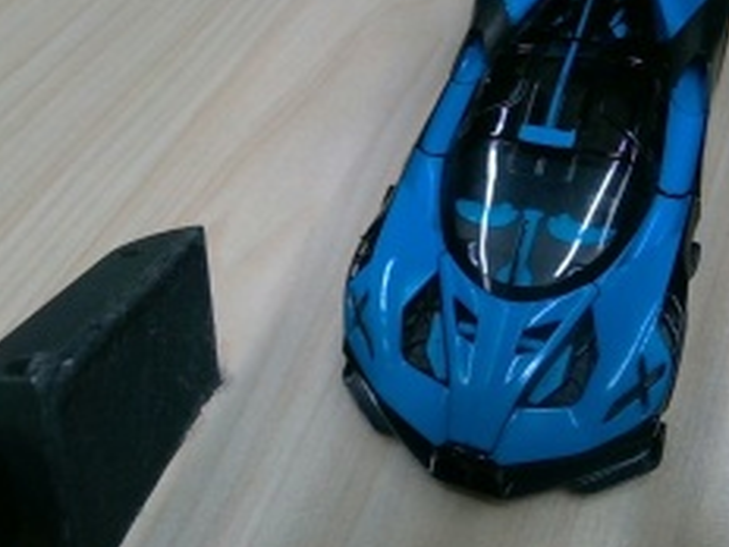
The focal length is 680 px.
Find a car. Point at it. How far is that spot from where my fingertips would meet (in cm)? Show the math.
Where the fingertips would meet: at (501, 259), depth: about 11.4 cm
Car: at (523, 262), depth: about 13.8 cm
Ahead = object depth - fingertip depth = 13.8 - 11.4 = 2.4 cm
Right of the fingertips: about 0.7 cm
Down from the fingertips: about 0.2 cm
Distance = sqrt(ahead^2 + right^2 + down^2) = sqrt(2.4^2 + 0.7^2 + 0.2^2) = 2.5 cm
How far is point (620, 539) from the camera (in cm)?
12.7
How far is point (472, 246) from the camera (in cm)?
14.2
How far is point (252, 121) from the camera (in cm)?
20.5
